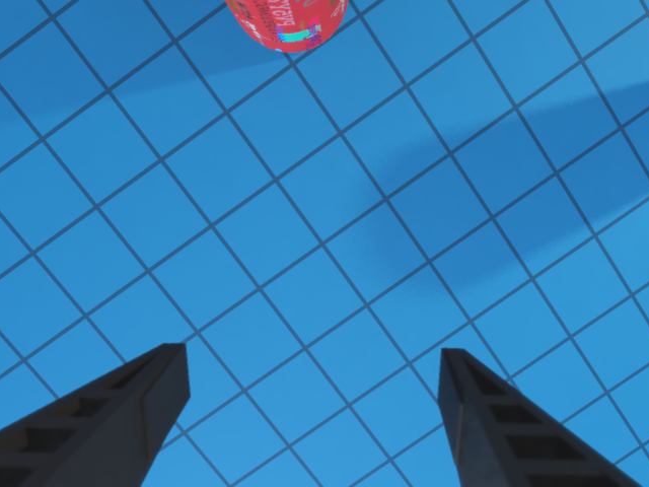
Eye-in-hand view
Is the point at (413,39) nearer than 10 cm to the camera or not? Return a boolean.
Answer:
False
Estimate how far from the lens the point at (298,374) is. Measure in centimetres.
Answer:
29.1
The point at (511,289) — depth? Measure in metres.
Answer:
0.279
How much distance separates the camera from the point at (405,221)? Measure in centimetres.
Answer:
27.6
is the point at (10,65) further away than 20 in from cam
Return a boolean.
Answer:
False
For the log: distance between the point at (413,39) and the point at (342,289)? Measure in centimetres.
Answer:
15.3
